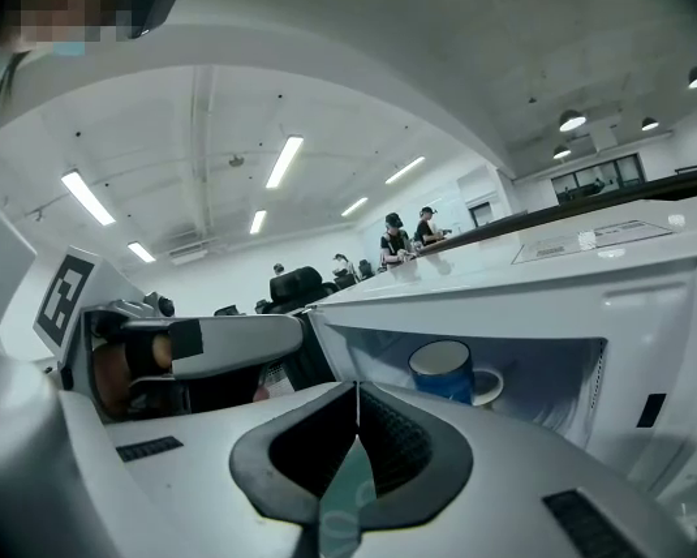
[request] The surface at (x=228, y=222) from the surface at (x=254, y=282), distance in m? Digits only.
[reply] 1.68
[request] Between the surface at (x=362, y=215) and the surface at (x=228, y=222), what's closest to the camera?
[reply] surface at (x=228, y=222)
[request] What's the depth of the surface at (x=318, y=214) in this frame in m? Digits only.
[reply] 5.46
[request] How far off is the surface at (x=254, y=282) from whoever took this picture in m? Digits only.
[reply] 4.76
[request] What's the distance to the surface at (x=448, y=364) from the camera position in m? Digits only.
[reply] 0.19
